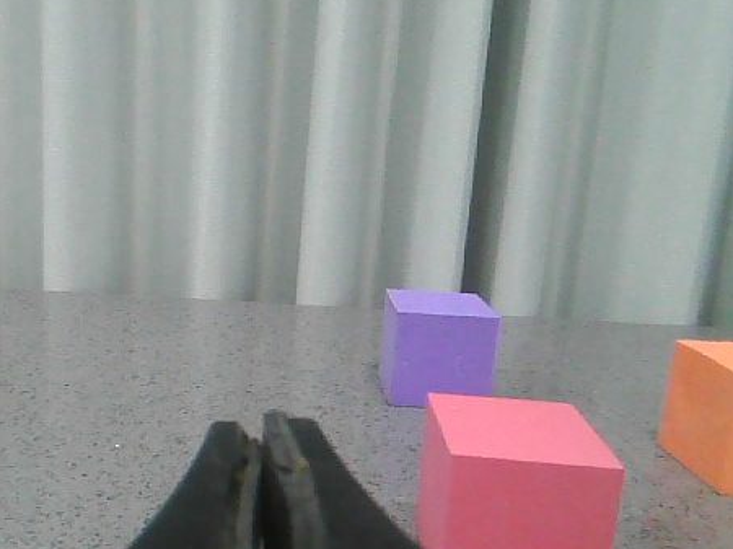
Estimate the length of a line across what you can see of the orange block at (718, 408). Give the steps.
Actual size ~ 7.8 cm
Edges: (718, 341), (718, 489)
Size in pixels = 489 - 341 = 148 px
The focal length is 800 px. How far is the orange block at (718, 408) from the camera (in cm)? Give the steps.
Depth = focal length * actual size / size in pixels = 800 * 7.8 / 148 = 42.2 cm
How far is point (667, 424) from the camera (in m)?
0.442
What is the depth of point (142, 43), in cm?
70.5
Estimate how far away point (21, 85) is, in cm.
70.0
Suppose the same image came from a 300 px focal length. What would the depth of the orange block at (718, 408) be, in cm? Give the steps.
Depth = focal length * actual size / size in pixels = 300 * 7.8 / 148 = 15.8 cm
